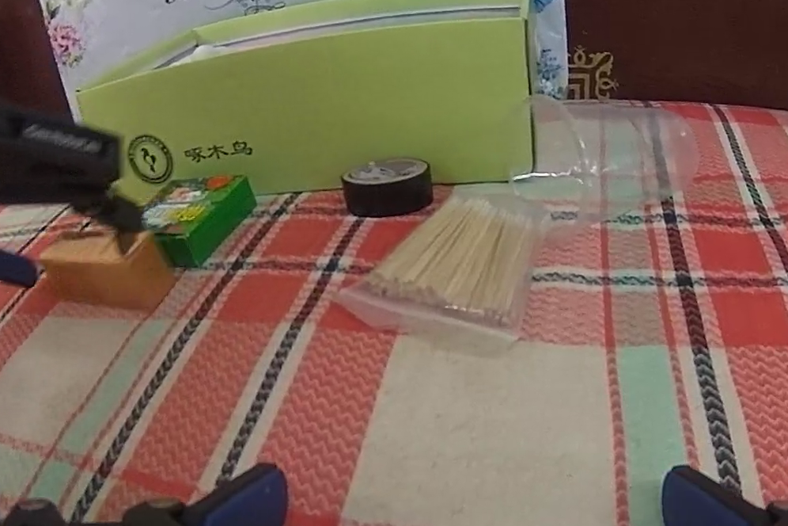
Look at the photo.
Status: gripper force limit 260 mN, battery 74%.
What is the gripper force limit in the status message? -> The gripper force limit is 260 mN.
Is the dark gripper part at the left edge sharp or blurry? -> Blurry
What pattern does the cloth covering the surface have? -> A plaid pattern
From the image, estimate how long the black tape roll at (388, 184) really is. -> 4.5 centimeters end to end.
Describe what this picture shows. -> A bag of thin wooden sticks, a roll of black tape, a small green box, an orange block and a clear plastic container sit on a checked cloth in front of a long light green box, with parts of a gripper at the edges.
